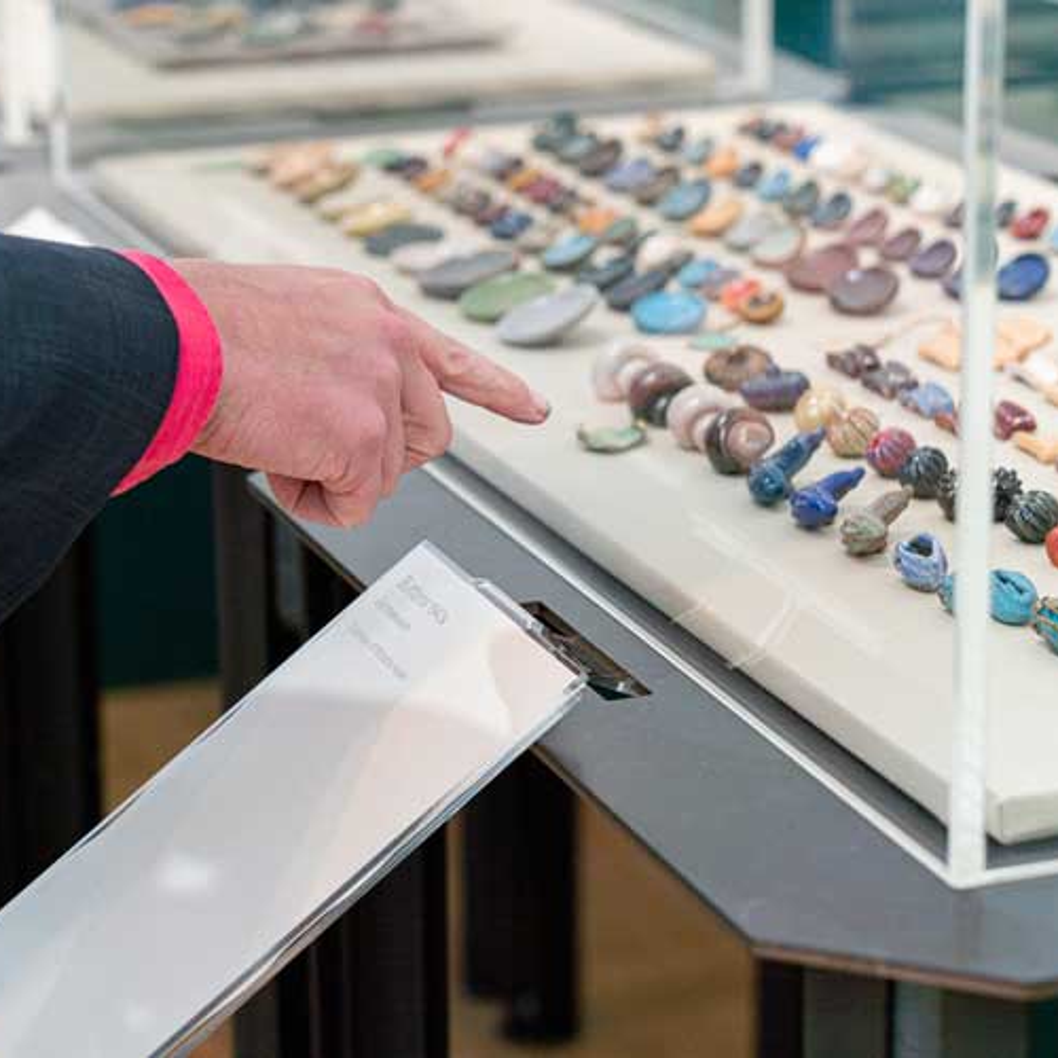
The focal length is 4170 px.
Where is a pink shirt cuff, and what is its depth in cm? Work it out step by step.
Position in the image: (187, 373)
Opposite edges: (170, 464), (185, 280)
Apparent size = √((185 − 170)² + (464 − 280)²) = 185 px
Actual size ≈ 7.5 cm
Distance = focal length × actual size / apparent size = 4170 × 7.5 / 185 = 169.1 cm
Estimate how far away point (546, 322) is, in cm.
214.4
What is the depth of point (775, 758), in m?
1.697
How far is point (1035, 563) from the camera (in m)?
1.799
